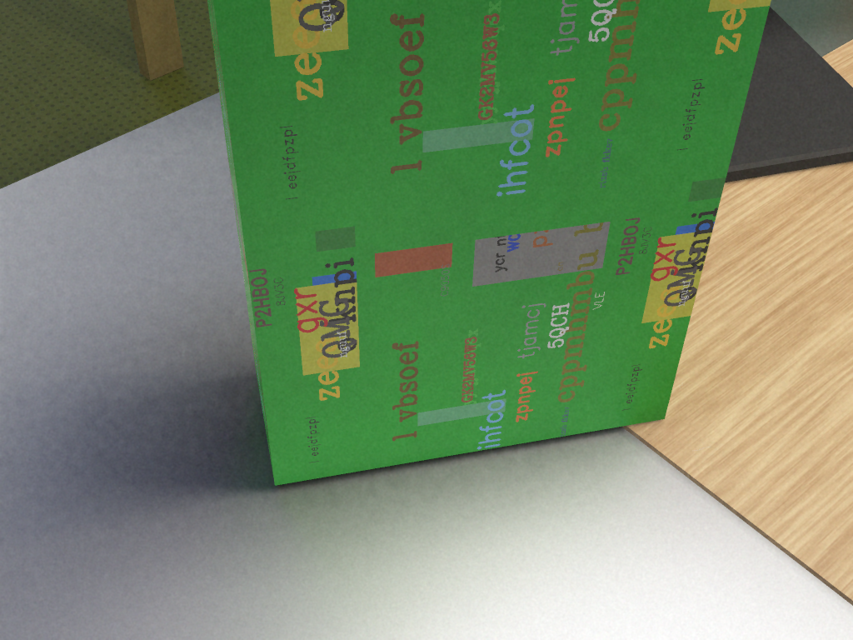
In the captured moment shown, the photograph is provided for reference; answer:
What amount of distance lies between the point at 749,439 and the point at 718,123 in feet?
0.480

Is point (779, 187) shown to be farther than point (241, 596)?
Yes

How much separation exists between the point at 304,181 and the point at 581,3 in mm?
92

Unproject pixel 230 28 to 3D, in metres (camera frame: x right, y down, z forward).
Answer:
(-0.050, -0.074, 0.280)

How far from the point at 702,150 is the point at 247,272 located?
0.146 metres

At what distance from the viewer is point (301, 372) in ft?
1.221

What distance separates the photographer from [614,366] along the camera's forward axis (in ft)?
1.337

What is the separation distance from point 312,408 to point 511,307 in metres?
0.078

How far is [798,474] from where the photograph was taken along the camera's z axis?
41.9cm

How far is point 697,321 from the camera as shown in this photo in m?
0.479

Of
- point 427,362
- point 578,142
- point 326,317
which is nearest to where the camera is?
point 578,142

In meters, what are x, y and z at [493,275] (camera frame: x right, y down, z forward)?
(0.022, -0.015, 0.361)

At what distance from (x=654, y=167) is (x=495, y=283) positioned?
0.063 meters

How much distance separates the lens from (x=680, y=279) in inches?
15.09

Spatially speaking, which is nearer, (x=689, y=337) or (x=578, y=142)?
(x=578, y=142)

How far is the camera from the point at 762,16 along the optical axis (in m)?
0.315

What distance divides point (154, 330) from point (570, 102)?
22.9 centimetres

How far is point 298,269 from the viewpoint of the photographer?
34.1 centimetres

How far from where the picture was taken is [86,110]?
7.155ft

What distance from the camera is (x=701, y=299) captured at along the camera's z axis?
48.9cm

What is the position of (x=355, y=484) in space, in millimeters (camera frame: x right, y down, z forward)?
(-27, 62, 415)

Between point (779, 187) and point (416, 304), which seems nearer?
point (416, 304)

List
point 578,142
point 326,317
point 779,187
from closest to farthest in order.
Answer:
point 578,142
point 326,317
point 779,187
